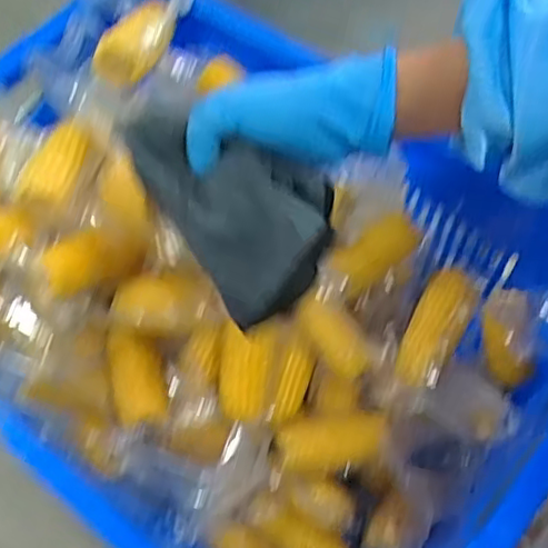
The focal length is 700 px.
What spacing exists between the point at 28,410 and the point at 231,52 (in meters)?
0.397

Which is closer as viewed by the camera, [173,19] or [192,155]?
[192,155]

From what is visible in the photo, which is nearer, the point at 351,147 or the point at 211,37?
the point at 351,147

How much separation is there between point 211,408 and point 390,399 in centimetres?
17.6

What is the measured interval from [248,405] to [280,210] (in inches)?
11.54

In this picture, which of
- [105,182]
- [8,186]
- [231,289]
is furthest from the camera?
[105,182]

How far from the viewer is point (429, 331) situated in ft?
2.228

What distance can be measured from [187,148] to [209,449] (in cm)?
33.4

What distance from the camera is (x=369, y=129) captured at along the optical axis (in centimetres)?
43.5

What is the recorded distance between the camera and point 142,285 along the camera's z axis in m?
0.634

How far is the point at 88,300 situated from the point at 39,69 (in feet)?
0.744

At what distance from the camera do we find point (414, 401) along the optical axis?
26.85 inches

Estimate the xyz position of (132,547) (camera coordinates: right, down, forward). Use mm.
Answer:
(-97, 187, 471)

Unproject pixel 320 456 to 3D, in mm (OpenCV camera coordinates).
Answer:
(44, 174, 663)

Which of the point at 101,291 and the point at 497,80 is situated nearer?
the point at 497,80

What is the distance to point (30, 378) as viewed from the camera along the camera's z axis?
630mm

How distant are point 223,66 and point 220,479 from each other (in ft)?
1.356

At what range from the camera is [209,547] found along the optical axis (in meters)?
0.702

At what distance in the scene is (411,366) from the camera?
26.99 inches

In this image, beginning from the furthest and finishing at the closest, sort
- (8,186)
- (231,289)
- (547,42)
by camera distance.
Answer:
(8,186)
(231,289)
(547,42)

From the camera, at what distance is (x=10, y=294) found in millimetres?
633

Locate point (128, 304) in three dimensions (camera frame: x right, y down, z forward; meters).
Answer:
(-0.134, 0.028, 0.643)

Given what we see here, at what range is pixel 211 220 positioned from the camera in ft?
1.413
